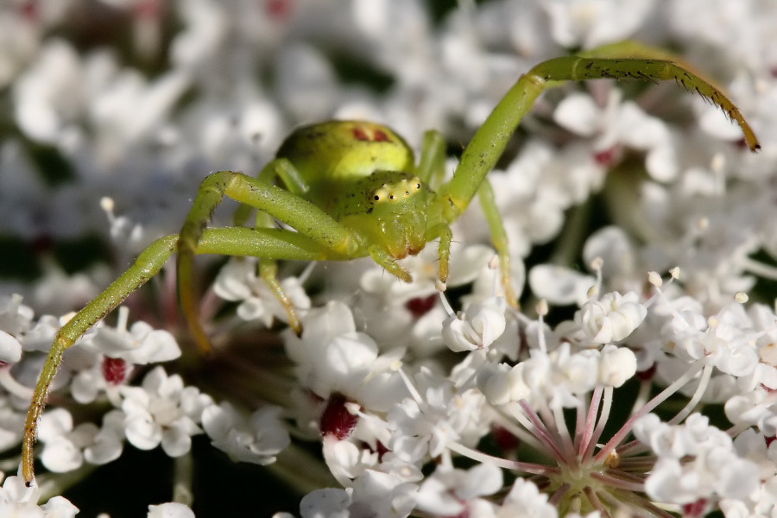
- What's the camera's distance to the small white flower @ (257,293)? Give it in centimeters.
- 4 centimeters or so.
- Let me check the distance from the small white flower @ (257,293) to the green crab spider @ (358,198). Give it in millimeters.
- My estimate is 4 millimeters.
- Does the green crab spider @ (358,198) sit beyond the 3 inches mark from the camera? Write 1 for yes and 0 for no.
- 0
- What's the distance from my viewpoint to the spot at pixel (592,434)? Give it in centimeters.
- 3 centimeters from the camera.
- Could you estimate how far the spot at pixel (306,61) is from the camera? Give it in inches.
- I'd estimate 2 inches.
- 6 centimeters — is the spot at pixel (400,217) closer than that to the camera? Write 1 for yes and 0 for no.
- 1
